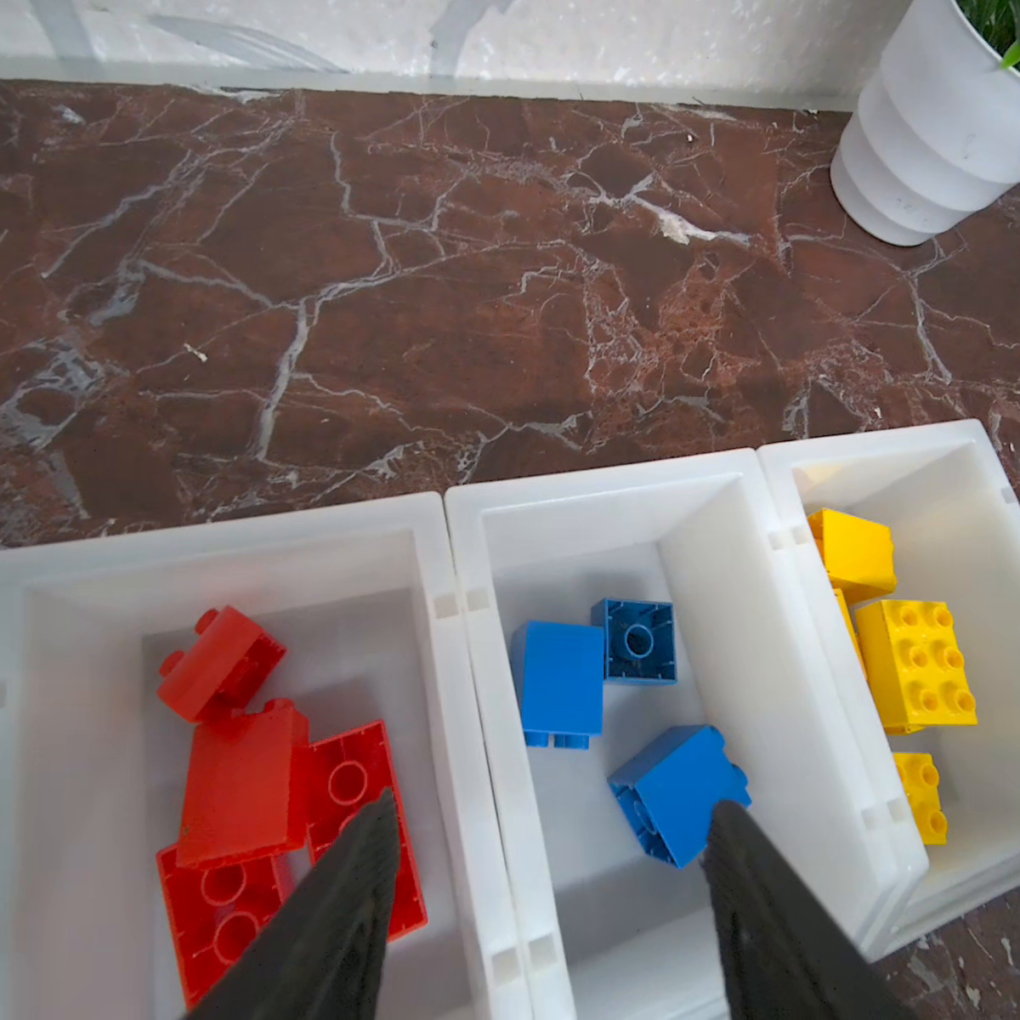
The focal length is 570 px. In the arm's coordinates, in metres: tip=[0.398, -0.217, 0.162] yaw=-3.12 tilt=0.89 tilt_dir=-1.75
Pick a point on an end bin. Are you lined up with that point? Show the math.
End bin: at (887, 443)
Where the gripper would land if it went straight down: (485, 812)
Error right in the picture ~ 0.163 m
Error up in the picture ~ 0.126 m
Picture right, in the arm's axes = (cos(yaw), sin(yaw)) = (cos(-3.12), sin(-3.12)) = (-1.000, -0.022)
Picture up, in the arm's axes = (-sin(yaw), cos(yaw)) = (0.022, -1.000)
Move = error right * picture right + error up * picture up = 0.163 * (-1.000, -0.022) + 0.126 * (0.022, -1.000) = (-0.160, -0.130) m
New position = tip + move = (0.398, -0.217) + (-0.160, -0.130) = (0.238, -0.347) m
Distance to move = sqrt((-0.160)**2 + (-0.130)**2) = 0.206 m
Lined up (within 0.02 m)? 0.206 >= 0.02, so no
